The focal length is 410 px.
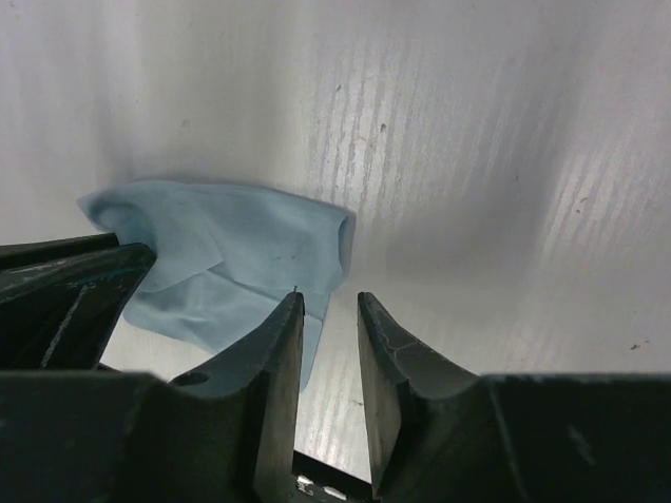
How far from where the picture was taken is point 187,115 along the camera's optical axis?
0.168 m

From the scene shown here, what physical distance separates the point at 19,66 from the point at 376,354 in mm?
224

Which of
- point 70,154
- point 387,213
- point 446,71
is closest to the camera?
point 446,71

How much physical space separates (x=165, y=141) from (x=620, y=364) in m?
0.192

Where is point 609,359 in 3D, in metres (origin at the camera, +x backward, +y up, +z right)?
(-0.133, -0.035, 0.090)

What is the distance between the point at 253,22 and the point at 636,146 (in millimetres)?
128

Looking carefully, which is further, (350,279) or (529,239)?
(350,279)

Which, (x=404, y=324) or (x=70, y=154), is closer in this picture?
(x=404, y=324)

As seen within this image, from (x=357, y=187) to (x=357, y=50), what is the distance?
0.148ft

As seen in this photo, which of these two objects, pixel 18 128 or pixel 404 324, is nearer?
pixel 404 324

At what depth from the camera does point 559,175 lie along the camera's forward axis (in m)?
0.123

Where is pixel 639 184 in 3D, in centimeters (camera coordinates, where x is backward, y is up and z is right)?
(-11.6, 1.9, 8.6)

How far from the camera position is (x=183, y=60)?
161 millimetres

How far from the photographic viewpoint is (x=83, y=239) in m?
0.180

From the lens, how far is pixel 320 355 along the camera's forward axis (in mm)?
180

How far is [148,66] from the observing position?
16.8 centimetres

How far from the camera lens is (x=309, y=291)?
171 mm

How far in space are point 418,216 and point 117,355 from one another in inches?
7.83

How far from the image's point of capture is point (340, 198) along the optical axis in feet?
0.503

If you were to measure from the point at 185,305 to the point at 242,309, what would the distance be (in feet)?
0.112

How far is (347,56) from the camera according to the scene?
0.447ft

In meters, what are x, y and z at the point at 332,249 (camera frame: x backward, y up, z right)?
(-0.161, 0.001, -0.001)

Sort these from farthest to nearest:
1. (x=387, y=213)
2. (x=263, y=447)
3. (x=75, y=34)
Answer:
(x=75, y=34) > (x=387, y=213) > (x=263, y=447)
